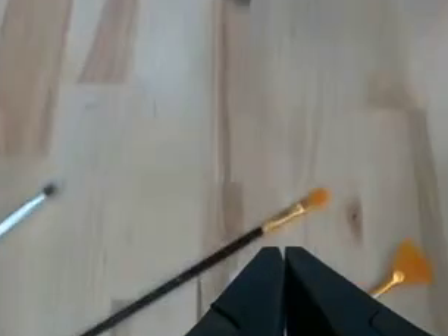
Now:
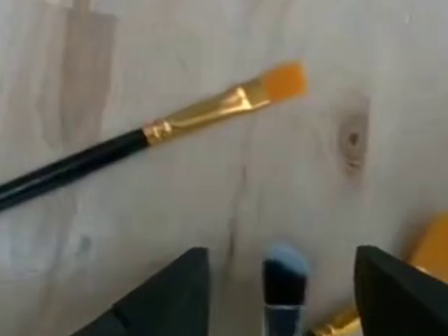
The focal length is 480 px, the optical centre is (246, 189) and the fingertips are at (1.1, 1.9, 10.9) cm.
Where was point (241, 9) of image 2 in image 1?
[292, 164]
